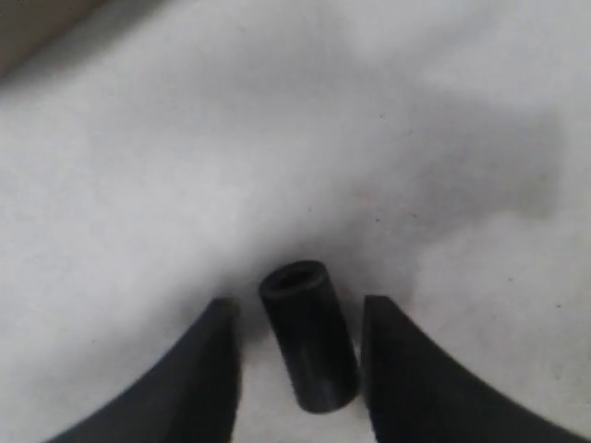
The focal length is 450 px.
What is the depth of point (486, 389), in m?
0.075
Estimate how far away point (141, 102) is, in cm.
10.4
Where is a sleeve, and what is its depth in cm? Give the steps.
Location: (308, 348)
Endpoints: (286, 264), (339, 409)
Span in the image = sqrt((339 - 286)^2 + (409 - 264)^2) = 154 px
Real span ≈ 3.8 cm
Distance = focal length * real span / span in the image = 450 * 3.8 / 154 = 11.1 cm
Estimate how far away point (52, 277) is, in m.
0.111
